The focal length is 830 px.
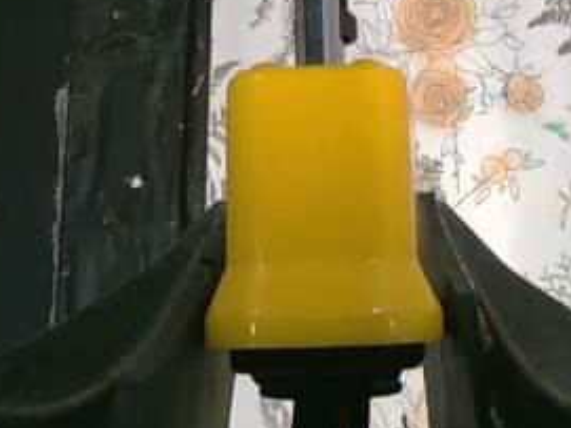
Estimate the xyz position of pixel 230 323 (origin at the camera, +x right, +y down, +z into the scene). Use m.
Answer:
(-0.006, 0.012, 0.097)

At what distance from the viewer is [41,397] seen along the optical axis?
0.227ft

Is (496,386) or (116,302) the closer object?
(496,386)

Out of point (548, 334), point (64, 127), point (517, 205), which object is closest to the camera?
point (548, 334)

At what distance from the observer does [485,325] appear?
0.298 feet

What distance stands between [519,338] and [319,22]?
4.8 cm

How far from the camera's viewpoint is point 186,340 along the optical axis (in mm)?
95

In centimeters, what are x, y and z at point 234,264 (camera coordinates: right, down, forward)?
(-0.6, 0.6, 10.1)

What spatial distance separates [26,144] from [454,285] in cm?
36.7

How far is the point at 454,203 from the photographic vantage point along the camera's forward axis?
384 mm

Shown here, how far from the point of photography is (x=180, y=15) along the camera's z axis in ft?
1.397

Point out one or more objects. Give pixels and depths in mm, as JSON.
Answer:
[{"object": "yellow padlock", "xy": [323, 178], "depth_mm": 99}]

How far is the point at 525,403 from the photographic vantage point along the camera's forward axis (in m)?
0.068

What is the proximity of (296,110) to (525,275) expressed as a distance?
0.975 ft

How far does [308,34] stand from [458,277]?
3.7 centimetres

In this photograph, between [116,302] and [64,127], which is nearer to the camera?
[116,302]

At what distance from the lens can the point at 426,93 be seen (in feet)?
1.281

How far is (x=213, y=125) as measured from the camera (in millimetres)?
415
